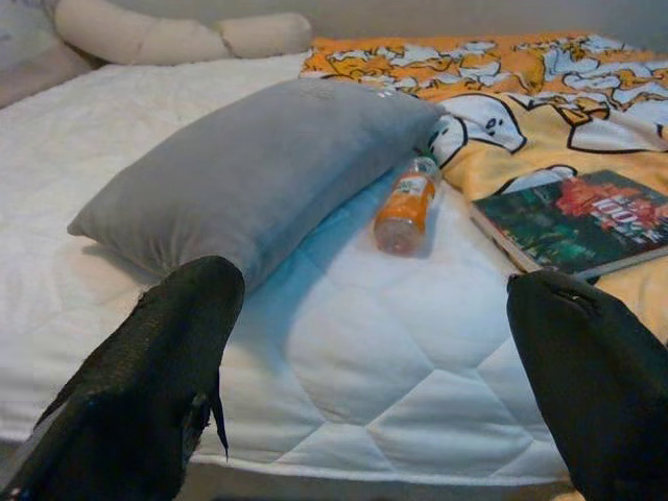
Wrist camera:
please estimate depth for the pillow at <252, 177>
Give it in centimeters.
38.9cm

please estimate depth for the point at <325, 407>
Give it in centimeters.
39.3cm

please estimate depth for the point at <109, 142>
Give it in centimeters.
79.9cm

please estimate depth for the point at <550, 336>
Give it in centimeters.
8.2cm

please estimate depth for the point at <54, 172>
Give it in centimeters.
70.5cm

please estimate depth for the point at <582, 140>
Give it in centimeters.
57.5cm

